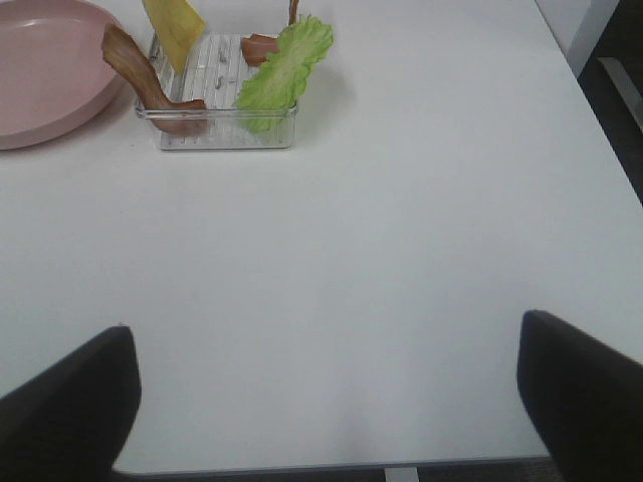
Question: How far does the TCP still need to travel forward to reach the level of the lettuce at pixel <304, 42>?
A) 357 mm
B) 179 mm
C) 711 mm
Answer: A

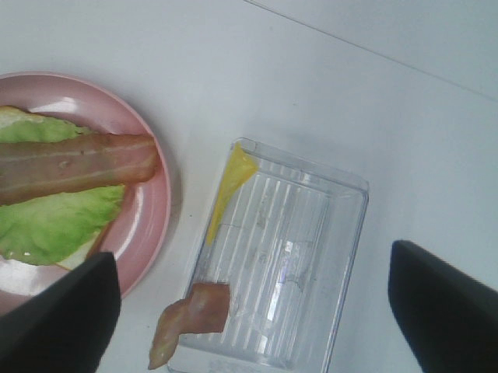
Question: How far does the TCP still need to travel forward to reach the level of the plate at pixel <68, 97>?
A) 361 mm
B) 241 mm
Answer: B

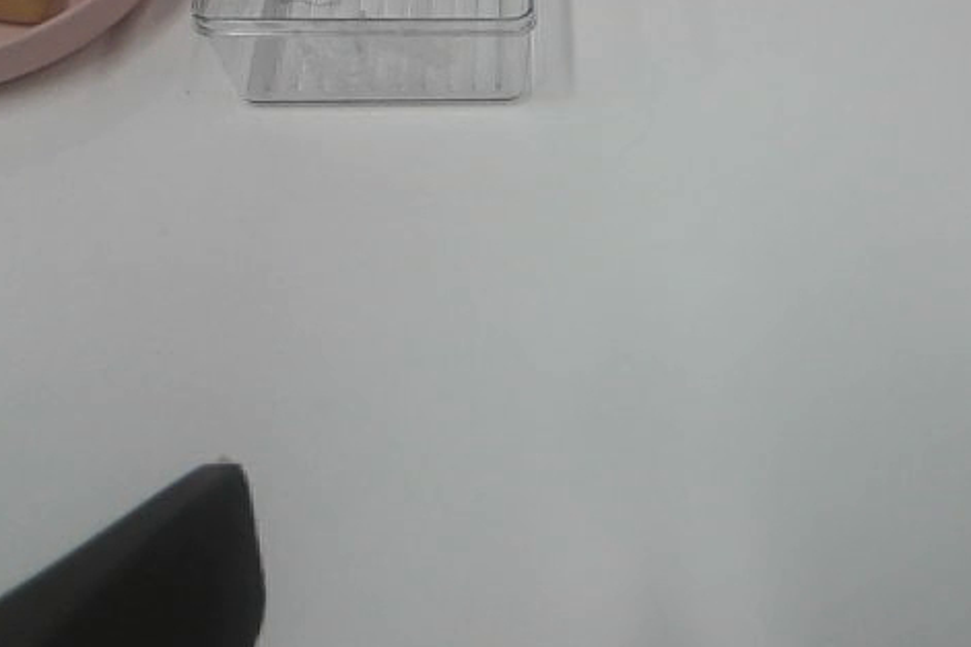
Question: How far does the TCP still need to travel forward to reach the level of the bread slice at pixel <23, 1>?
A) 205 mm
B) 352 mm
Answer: B

